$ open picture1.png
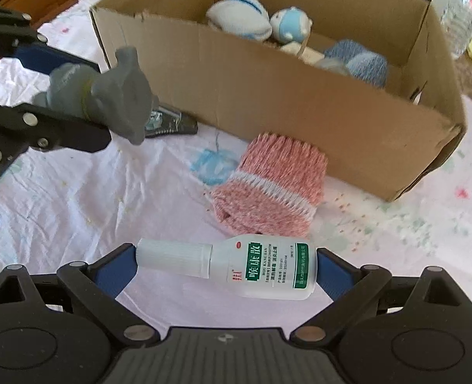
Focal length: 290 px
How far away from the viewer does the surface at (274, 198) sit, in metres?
0.186 m

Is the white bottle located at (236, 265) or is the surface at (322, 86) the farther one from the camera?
The surface at (322, 86)

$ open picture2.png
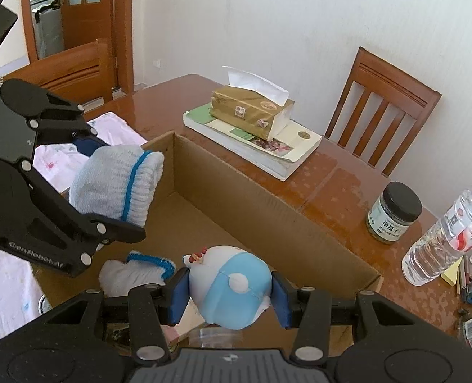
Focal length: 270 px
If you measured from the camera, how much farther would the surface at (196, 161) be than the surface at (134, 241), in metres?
0.131 m

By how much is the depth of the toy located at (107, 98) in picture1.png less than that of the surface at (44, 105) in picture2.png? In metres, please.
0.033 m

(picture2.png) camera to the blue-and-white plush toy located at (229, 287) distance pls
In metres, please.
0.111 m

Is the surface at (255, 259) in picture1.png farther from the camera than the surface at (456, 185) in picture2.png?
No

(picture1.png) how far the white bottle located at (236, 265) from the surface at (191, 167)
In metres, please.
0.132 m

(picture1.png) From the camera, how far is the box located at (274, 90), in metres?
0.177 m

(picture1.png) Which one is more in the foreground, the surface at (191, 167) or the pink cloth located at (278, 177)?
The pink cloth located at (278, 177)

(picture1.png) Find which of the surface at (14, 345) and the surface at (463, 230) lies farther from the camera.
The surface at (463, 230)

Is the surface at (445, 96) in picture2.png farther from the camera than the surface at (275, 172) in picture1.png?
Yes

